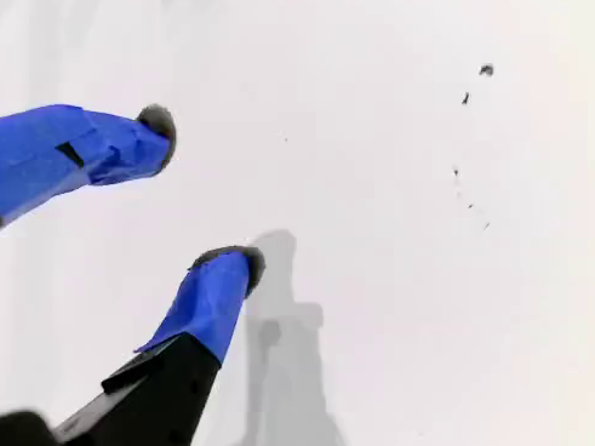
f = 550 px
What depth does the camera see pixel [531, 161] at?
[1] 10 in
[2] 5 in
[2] 5 in
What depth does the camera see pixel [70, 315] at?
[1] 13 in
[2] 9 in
[2] 9 in
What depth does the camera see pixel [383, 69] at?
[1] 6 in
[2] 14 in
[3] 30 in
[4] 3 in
[1] 6 in
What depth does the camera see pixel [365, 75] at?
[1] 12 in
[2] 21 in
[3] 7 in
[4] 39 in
[3] 7 in
